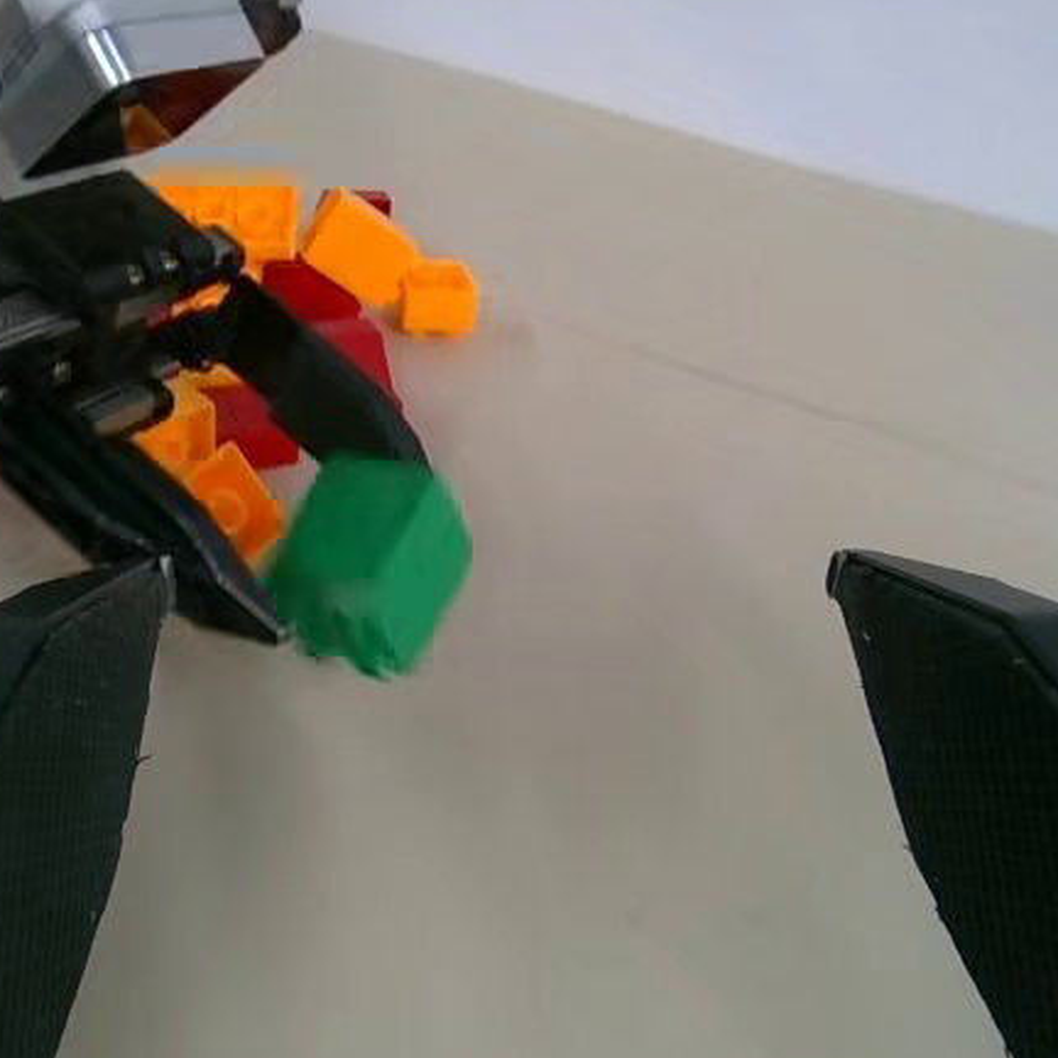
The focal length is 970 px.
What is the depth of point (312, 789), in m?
0.226
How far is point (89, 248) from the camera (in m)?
0.196
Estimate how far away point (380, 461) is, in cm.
23.4
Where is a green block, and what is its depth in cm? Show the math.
Position in the image: (366, 574)
Edges: (324, 655), (422, 466)
Apparent span = sqrt((422 - 324)**2 + (655 - 466)**2) = 213 px
True span ~ 5.0 cm
Distance = focal length * true span / apparent span = 970 * 5.0 / 213 = 22.8 cm
